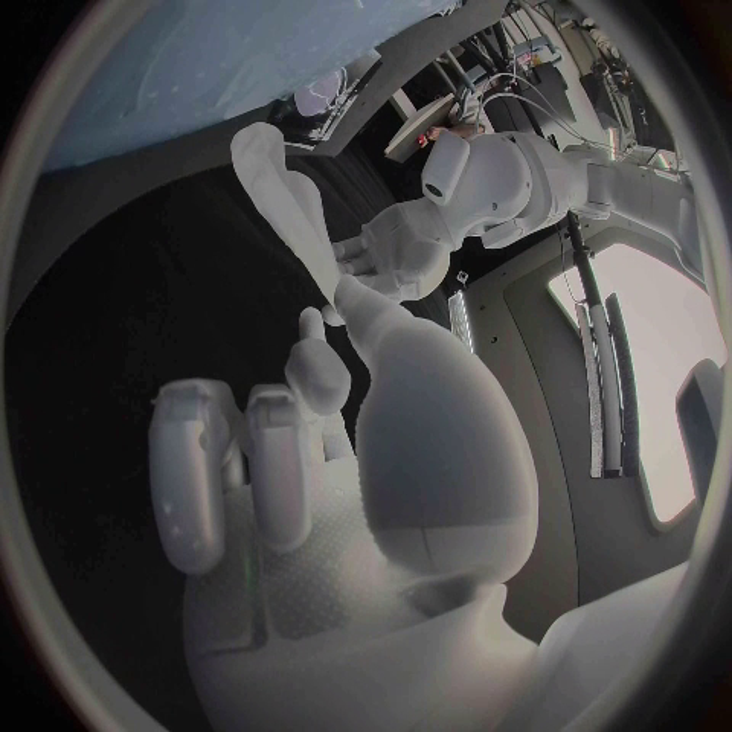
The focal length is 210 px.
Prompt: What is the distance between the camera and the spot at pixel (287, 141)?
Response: Approximately 28.4 cm.

